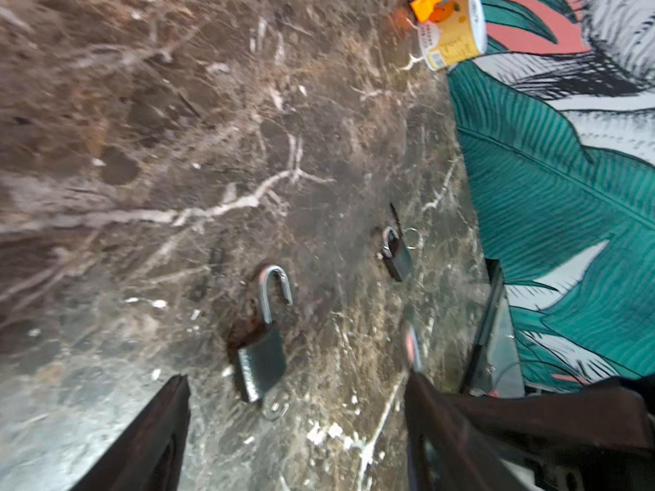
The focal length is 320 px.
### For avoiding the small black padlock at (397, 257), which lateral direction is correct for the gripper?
Left

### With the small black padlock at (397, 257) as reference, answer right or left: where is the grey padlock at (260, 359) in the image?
Left

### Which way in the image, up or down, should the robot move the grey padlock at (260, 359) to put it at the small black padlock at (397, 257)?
Up

